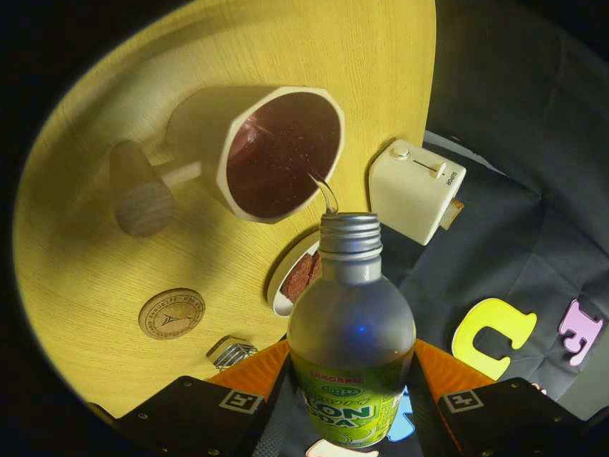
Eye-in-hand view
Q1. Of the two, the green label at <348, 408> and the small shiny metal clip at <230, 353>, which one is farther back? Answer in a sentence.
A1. It's the small shiny metal clip.

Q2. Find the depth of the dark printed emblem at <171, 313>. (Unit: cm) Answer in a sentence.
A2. The depth is 23.6 centimetres.

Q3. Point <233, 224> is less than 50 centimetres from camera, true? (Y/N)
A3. Y

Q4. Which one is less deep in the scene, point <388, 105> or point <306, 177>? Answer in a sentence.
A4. Point <306, 177> is nearer.

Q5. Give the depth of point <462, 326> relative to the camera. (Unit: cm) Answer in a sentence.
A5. That's 53.2 centimetres.

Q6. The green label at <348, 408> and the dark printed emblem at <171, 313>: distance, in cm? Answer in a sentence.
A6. It comes to 24.1 centimetres.

